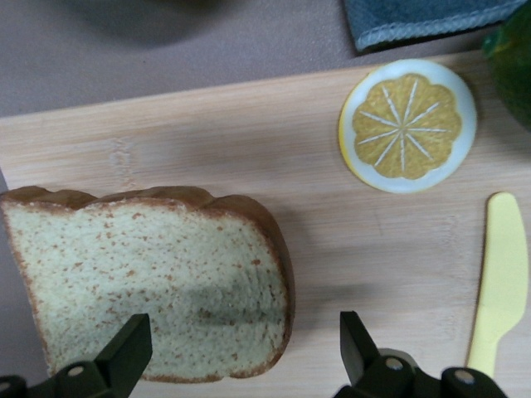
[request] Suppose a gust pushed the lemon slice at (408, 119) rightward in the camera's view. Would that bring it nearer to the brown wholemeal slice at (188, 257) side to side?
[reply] no
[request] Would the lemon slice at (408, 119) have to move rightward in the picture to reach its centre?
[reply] no
